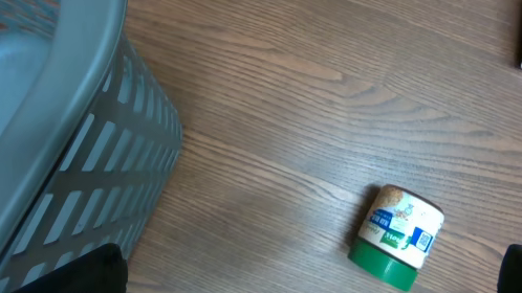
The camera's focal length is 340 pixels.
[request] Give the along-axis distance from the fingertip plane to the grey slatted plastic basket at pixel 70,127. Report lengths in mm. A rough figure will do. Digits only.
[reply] 21
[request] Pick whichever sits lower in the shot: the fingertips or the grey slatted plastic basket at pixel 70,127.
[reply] the fingertips
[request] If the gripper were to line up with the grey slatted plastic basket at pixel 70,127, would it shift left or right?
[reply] left
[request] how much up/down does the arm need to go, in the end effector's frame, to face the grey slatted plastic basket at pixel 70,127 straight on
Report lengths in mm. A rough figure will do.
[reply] 33 up
